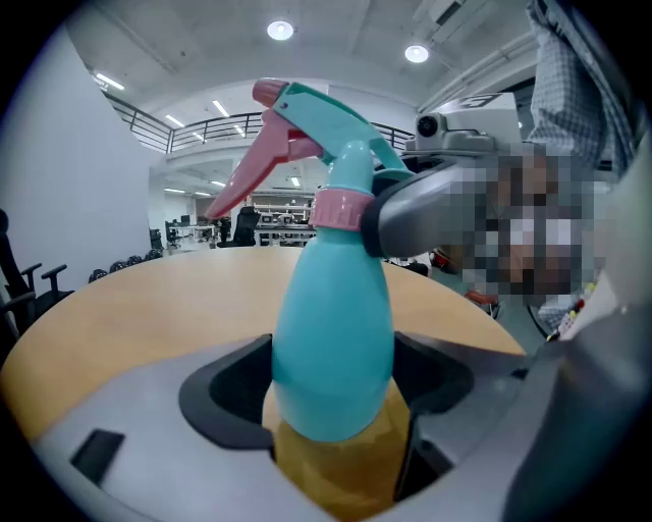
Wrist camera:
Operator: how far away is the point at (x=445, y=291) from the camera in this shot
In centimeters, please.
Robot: 32.2 centimeters
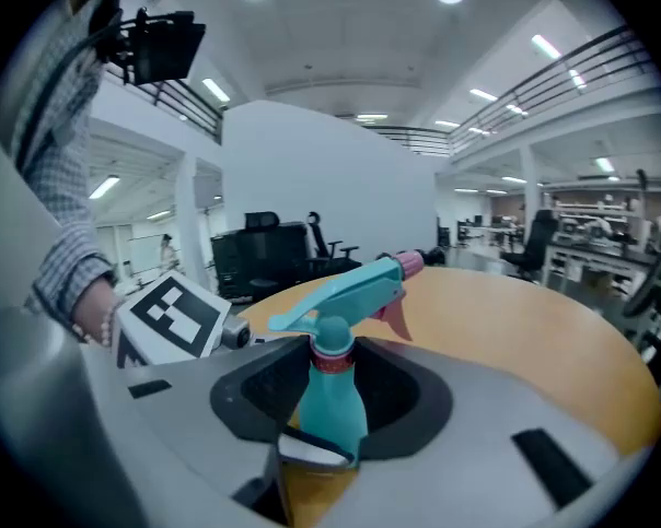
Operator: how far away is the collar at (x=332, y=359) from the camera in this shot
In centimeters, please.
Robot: 9.6 centimeters
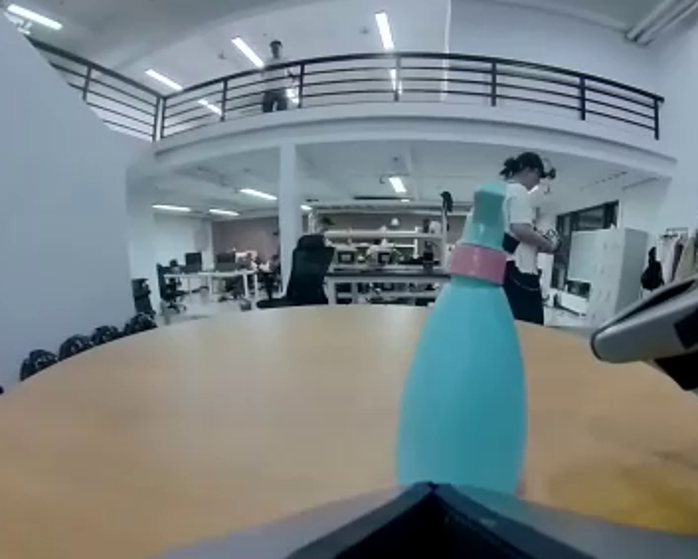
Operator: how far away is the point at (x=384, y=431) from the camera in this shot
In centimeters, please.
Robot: 22.1 centimeters
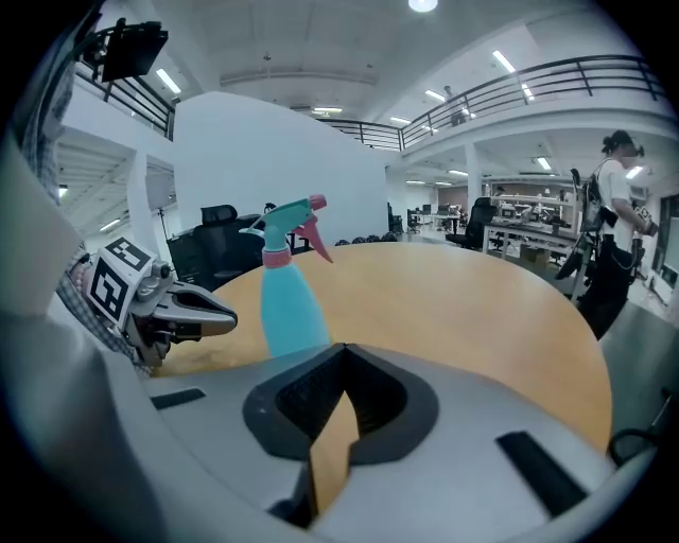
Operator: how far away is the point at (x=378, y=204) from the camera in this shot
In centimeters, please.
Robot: 309.1 centimeters
